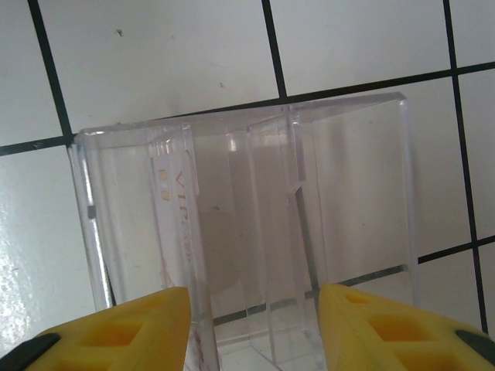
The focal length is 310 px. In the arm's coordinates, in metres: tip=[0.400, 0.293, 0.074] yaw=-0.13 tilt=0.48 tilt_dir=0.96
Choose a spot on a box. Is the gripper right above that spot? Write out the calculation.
Box: at (250, 208)
Going straight down, the gripper lands at: (225, 256)
Gap right in the picture ≈ 0.012 m
Gap up in the picture ≈ 0.023 m
Picture right, in the arm's axes = (cos(yaw), sin(yaw)) = (cos(-0.13), sin(-0.13)) = (0.992, -0.130)
Picture up, in the arm's axes = (-sin(yaw), cos(yaw)) = (0.130, 0.992)
Move = gap right * picture right + gap up * picture up = 0.012 * (0.992, -0.130) + 0.023 * (0.130, 0.992) = (0.015, 0.021) m
New position = tip + move = (0.400, 0.293) + (0.015, 0.021) = (0.415, 0.314) m
Distance to move = sqrt(0.015^2 + 0.021^2) = 0.026 m
Lined up (within 0.02 m)? 0.026 >= 0.02, so no
